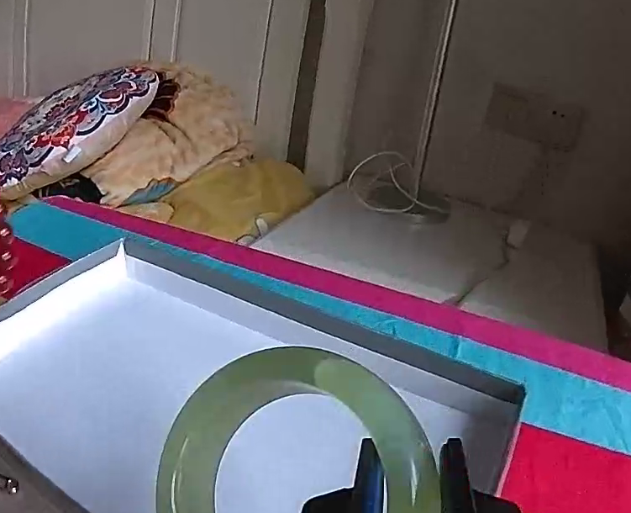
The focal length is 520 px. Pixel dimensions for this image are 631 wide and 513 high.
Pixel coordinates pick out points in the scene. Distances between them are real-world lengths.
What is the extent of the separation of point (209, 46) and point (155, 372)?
0.958 metres

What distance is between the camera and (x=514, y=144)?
91.7 centimetres

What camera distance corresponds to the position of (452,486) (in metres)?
0.093

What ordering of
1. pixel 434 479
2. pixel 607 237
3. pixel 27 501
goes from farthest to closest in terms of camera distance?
pixel 607 237, pixel 27 501, pixel 434 479

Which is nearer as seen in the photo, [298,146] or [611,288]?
[611,288]

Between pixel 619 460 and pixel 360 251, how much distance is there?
539mm

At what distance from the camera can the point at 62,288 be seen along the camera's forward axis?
0.314 meters

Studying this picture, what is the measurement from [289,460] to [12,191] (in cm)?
81.4

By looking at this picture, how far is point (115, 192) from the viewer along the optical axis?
0.834 meters

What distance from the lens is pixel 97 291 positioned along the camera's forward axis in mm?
337

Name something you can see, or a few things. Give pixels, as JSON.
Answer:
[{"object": "pale green jade bangle", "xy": [252, 455]}]

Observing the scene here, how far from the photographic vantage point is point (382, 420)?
0.114 m

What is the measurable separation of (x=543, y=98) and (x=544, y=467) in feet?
2.633

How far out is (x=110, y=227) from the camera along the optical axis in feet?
1.466

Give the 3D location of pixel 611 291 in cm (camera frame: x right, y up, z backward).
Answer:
(57.4, -5.6, -89.4)

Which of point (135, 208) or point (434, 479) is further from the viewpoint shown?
point (135, 208)

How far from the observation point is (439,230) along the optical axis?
0.855m

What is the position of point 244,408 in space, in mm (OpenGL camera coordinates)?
(-20, -40, -133)
